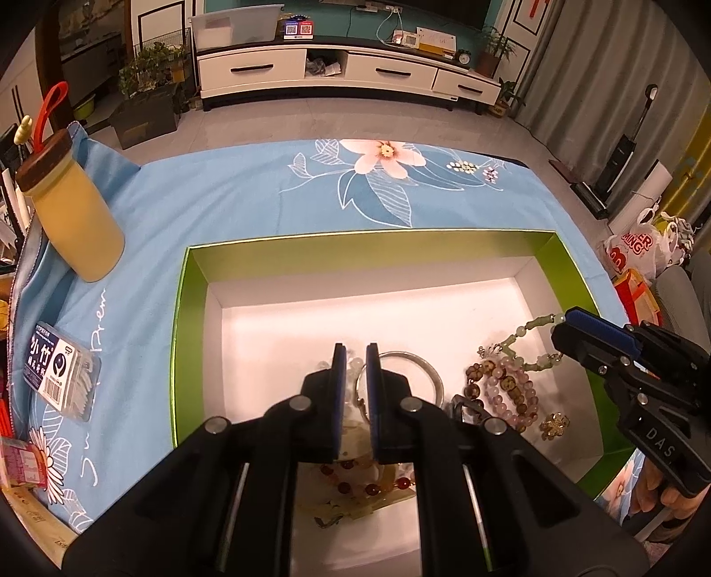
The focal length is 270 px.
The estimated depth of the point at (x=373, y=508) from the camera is 11.5 centimeters.
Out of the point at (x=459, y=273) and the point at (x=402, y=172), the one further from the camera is the point at (x=402, y=172).
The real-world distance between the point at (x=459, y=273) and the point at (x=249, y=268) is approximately 15.8 centimeters.
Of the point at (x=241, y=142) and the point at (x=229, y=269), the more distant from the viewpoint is the point at (x=241, y=142).
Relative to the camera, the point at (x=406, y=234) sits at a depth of 15.5 centimeters.
